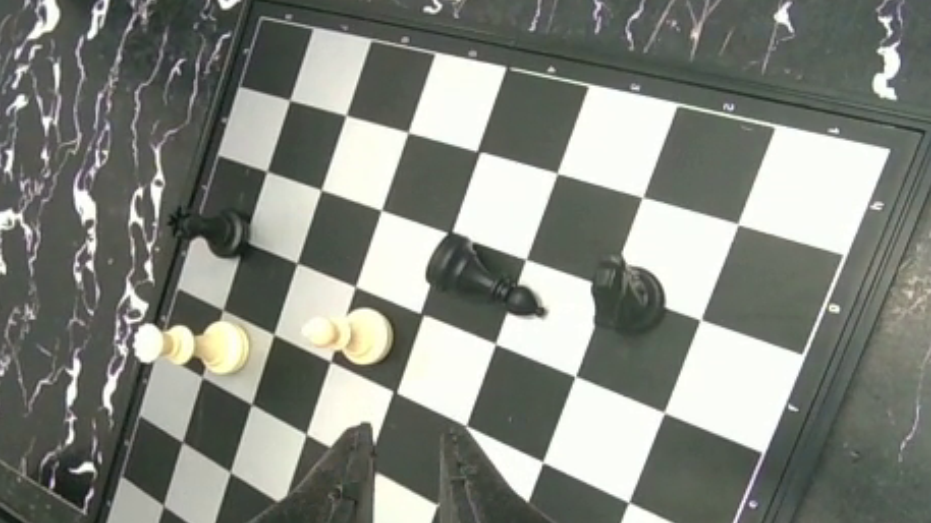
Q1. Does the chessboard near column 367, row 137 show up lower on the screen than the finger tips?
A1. No

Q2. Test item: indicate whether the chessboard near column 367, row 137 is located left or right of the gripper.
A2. Left

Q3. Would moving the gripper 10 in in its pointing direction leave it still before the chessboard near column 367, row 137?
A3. No

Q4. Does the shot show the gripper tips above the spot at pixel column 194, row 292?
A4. No

